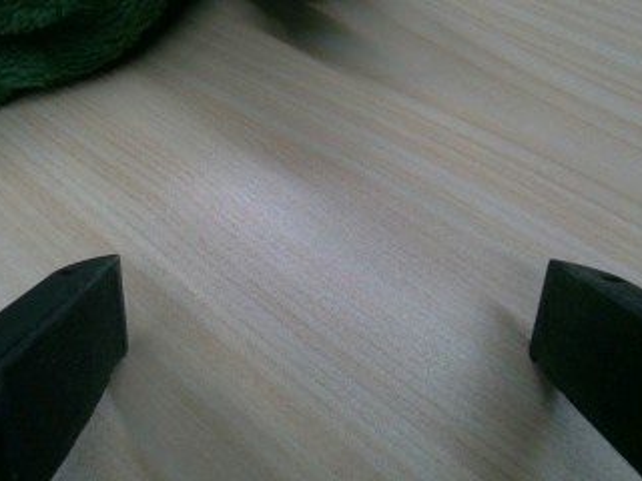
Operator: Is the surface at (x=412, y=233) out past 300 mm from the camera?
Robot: No.
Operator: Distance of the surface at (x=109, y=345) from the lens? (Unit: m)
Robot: Looks like 0.075 m.
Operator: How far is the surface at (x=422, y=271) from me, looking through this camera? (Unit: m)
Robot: 0.110 m.
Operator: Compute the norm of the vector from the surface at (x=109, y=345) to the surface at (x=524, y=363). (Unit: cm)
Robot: ~8.8 cm
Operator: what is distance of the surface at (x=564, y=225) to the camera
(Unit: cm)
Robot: 11.9 cm.
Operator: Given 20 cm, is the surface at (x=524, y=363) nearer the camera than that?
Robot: Yes.
